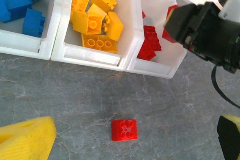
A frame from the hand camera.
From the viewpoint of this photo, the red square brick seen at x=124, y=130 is 26.7 cm away.
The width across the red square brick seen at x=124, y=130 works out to 4.3 cm.
